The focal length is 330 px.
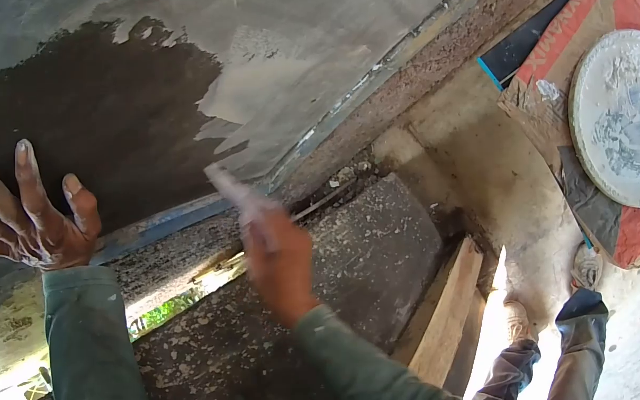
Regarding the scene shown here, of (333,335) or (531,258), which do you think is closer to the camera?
(333,335)

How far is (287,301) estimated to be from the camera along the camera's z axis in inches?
13.83

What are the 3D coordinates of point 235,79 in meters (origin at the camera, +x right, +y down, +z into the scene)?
(-0.074, -0.105, 0.264)

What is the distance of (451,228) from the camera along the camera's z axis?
37.34 inches

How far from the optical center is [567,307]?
70.1 centimetres

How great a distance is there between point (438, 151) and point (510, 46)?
0.496 m

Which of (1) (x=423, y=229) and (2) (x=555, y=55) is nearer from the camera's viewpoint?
(2) (x=555, y=55)

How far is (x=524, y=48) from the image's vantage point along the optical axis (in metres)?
0.426

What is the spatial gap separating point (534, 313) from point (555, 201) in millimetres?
385

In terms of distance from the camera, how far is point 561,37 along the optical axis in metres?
0.369

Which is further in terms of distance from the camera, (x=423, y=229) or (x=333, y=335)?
(x=423, y=229)

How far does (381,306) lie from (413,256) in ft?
0.725

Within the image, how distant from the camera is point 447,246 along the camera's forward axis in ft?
2.987

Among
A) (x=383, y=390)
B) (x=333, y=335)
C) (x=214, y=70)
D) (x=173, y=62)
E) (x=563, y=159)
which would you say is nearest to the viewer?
(x=173, y=62)

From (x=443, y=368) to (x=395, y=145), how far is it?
2.196 feet

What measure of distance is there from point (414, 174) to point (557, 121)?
56.7cm

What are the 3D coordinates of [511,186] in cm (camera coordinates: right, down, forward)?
(55.1, -3.8, 82.8)

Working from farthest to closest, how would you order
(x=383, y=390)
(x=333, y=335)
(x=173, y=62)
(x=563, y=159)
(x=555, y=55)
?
(x=563, y=159)
(x=555, y=55)
(x=333, y=335)
(x=383, y=390)
(x=173, y=62)

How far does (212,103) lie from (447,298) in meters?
0.608

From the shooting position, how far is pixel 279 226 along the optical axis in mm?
351

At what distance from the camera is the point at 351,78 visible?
0.452 meters

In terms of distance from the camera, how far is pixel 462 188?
91.7 centimetres

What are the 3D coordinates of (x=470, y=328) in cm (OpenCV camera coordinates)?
(41.3, 35.6, 78.3)
